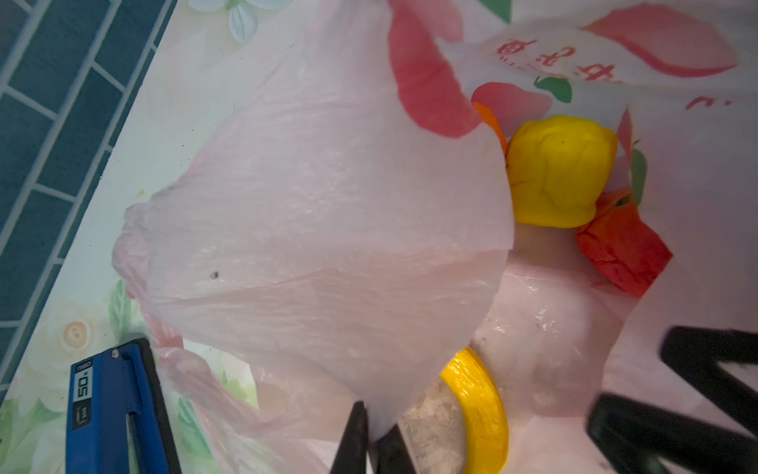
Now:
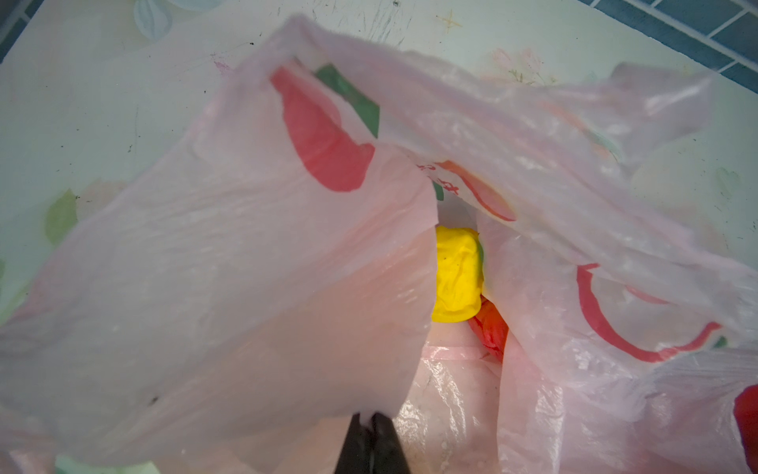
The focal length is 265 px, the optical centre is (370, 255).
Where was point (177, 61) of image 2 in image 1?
[262, 56]
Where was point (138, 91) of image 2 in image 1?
[233, 87]
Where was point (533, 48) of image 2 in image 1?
out of view
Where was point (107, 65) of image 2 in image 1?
[210, 70]
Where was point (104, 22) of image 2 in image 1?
[207, 33]
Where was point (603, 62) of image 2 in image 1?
out of view
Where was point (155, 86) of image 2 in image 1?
[246, 81]
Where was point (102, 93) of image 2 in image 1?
[208, 93]
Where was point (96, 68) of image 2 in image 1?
[203, 73]
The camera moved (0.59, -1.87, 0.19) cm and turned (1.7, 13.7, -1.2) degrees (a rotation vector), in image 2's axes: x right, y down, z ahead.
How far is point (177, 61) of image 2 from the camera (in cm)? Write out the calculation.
Same point in image 1: (262, 56)
Lens distortion: small, but non-square pixels can throw off triangulation
Depth by eye ≈ 22.4 cm
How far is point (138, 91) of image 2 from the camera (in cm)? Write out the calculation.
Same point in image 1: (233, 87)
Lens distortion: small, but non-square pixels can throw off triangulation
Depth by eye ≈ 21.3 cm
